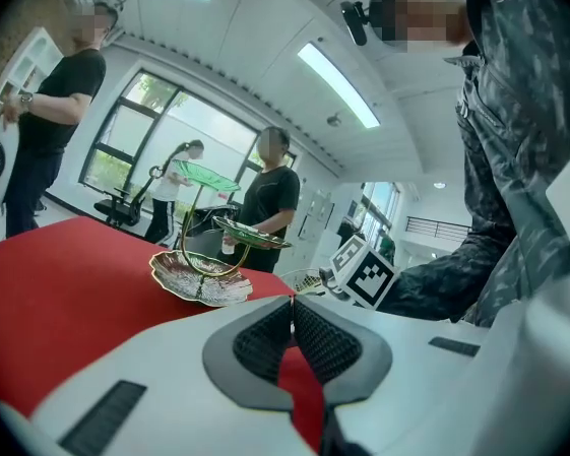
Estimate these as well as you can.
pixel 420,189 distance from viewpoint	5.2 m.
pixel 194,108 z-depth	2.1 m.
real distance pixel 289,103 to pixel 269,277	2.6 m.
camera-to-pixel 343,164 distance	3.3 m.
real distance pixel 343,164 to pixel 361,199	1.5 m.
d_depth(pixel 361,199, pixel 269,277)	3.6 m.
